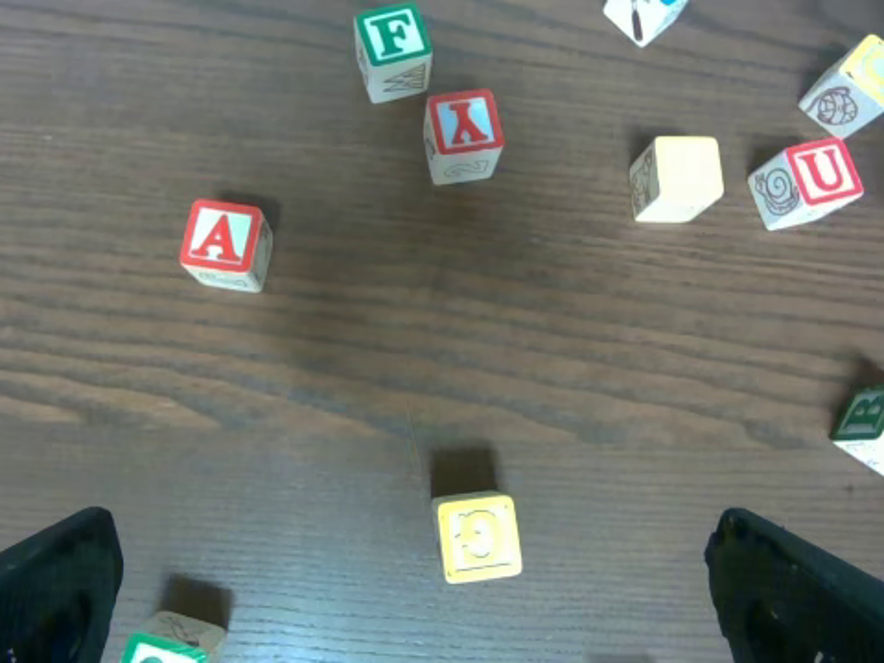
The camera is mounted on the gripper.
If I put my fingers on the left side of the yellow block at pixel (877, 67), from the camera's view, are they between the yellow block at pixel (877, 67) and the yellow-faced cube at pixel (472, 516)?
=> yes
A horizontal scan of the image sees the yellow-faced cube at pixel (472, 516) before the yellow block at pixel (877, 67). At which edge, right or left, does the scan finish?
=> right
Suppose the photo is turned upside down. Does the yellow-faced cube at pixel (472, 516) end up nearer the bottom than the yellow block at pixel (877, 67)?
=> no
